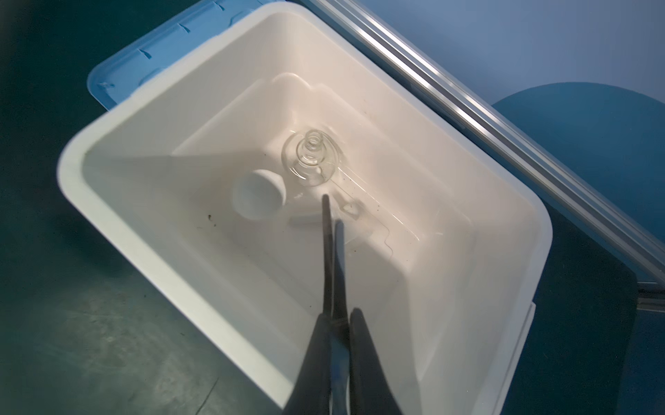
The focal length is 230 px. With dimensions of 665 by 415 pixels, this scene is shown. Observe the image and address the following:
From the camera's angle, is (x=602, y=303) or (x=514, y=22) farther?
(x=602, y=303)

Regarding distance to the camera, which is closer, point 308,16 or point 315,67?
point 308,16

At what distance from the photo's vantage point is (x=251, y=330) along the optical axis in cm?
15.9

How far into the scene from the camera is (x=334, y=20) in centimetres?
38.1

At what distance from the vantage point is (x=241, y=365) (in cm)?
13.6

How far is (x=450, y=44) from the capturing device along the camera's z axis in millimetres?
346

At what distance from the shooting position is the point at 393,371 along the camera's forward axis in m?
0.23

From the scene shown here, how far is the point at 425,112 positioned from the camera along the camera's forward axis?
214 millimetres

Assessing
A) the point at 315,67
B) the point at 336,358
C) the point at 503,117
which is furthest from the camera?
the point at 503,117

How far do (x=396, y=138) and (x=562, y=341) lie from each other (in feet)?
1.29

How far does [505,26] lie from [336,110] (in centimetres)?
23.7

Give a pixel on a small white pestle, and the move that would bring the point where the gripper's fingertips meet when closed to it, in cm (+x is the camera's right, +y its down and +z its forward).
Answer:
(260, 196), offset (-8.8, -4.4, 18.5)

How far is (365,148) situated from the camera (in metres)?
0.29

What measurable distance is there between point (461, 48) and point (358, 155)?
214 mm

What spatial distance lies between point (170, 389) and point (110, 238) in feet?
0.72

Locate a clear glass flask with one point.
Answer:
[311, 158]

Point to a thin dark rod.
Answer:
(326, 251)

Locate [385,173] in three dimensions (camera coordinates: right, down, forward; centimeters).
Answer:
(6.7, -2.1, 30.6)

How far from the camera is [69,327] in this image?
0.26 meters

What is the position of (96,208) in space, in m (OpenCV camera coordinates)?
(-0.151, 0.011, 0.147)
